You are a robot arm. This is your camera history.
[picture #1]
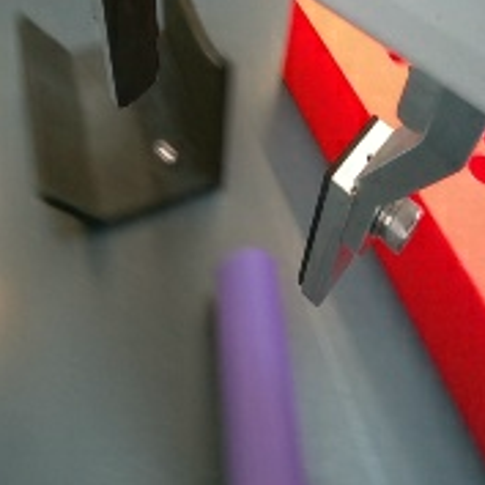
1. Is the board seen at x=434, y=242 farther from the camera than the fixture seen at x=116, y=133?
No
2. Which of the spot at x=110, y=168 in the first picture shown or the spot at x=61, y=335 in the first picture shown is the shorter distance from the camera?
spot at x=61, y=335 in the first picture shown
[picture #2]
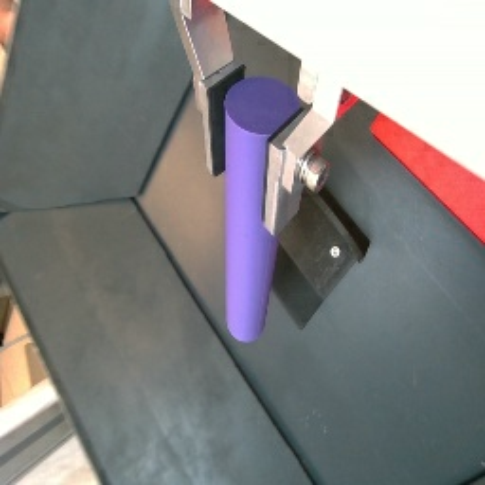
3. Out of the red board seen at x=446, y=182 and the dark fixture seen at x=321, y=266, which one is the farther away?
dark fixture
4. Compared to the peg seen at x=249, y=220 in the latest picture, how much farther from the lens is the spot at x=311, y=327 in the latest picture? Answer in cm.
23.3
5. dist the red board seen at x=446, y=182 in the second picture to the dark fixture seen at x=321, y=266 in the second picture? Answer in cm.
14.5
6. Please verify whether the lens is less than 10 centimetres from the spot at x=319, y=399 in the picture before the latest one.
No
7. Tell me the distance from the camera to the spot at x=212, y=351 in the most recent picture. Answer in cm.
43.6
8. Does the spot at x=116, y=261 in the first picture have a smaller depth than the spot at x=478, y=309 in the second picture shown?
Yes
